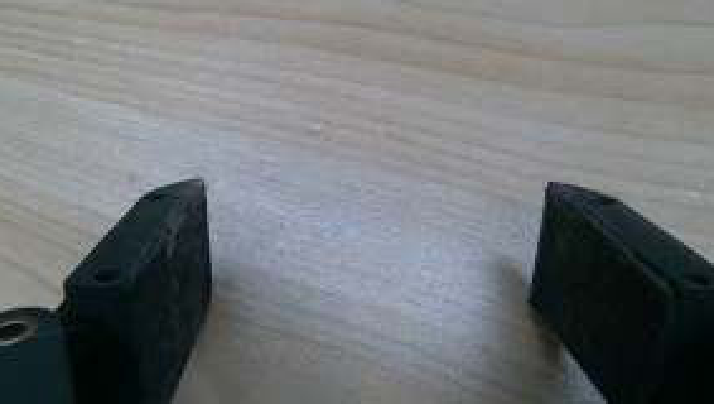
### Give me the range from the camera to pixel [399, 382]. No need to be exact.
0.10 metres.

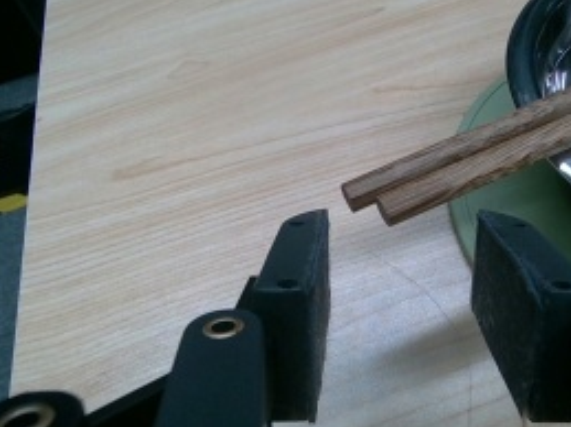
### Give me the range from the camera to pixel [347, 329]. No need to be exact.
0.15 metres.

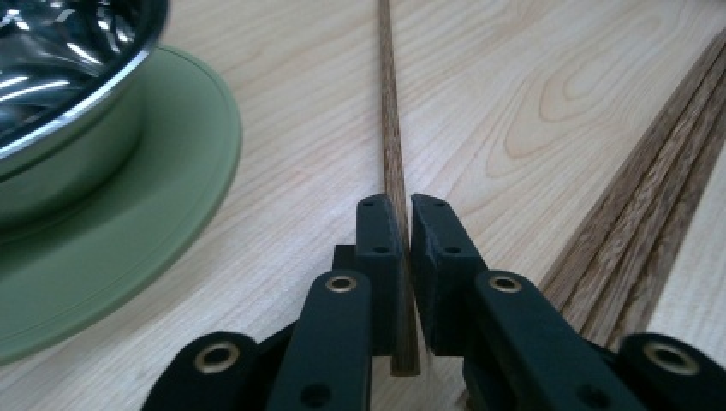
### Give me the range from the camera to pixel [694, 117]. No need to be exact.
0.16 metres.

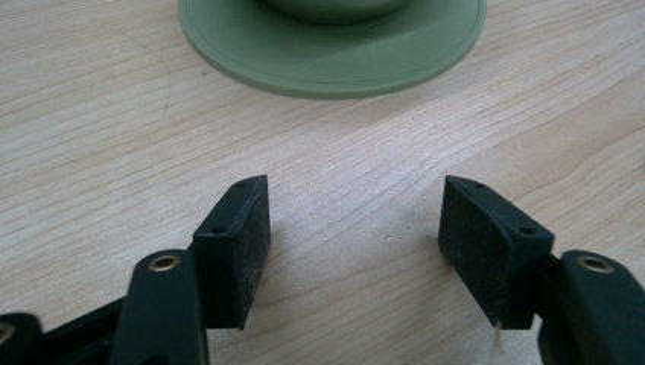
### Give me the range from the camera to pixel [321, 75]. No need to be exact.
0.14 metres.

